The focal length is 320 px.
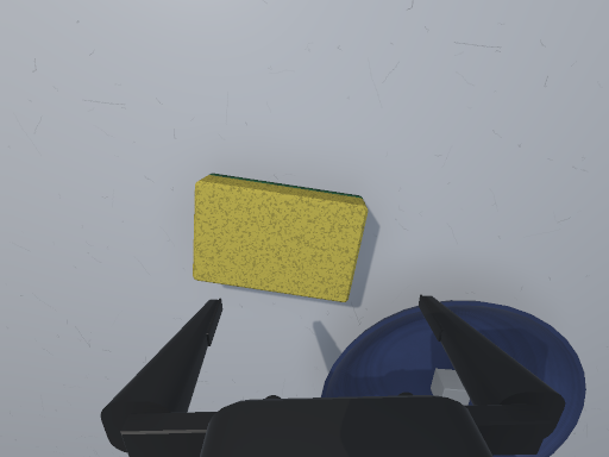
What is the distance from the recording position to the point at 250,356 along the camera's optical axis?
0.915 feet

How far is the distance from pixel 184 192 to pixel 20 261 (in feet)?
0.496

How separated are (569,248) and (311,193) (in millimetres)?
189

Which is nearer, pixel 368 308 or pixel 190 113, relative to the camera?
pixel 190 113

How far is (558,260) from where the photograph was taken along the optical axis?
235 millimetres

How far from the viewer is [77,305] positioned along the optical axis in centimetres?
26.9

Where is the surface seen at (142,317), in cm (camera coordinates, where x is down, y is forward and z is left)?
(7.4, 27.0, 13.5)

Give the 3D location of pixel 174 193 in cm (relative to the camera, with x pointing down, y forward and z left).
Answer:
(-2.5, 23.1, 9.3)

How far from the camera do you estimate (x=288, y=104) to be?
20.7 cm

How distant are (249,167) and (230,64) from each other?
0.063m

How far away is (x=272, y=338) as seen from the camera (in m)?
0.271

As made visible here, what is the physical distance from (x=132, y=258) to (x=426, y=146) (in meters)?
0.230

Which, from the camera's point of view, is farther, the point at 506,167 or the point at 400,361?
the point at 400,361

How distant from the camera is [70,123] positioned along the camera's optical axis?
0.217m

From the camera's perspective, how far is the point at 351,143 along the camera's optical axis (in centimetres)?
21.3

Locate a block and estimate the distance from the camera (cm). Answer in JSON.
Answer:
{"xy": [449, 386], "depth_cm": 25.1}

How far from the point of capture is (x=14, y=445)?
1.095 feet

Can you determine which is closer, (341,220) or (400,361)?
(341,220)

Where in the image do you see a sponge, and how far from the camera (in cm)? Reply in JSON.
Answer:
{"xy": [276, 237], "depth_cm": 20.8}
